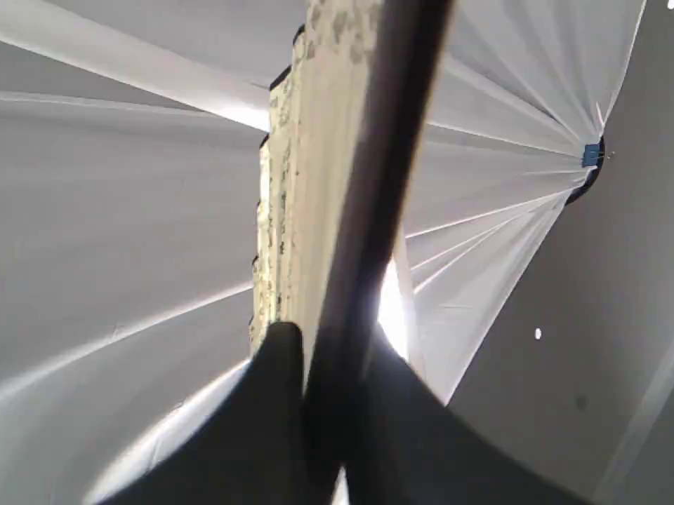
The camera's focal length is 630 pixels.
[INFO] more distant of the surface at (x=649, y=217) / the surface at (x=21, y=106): the surface at (x=649, y=217)
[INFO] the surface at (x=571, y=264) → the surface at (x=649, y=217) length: 0.44 meters
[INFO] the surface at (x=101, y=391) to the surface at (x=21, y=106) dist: 0.70 meters
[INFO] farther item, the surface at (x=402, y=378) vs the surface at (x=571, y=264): the surface at (x=571, y=264)
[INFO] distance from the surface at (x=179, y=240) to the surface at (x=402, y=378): 1.35 meters
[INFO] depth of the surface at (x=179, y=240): 1.39 meters
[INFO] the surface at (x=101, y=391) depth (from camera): 1.53 meters
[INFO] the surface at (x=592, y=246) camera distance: 3.30 meters
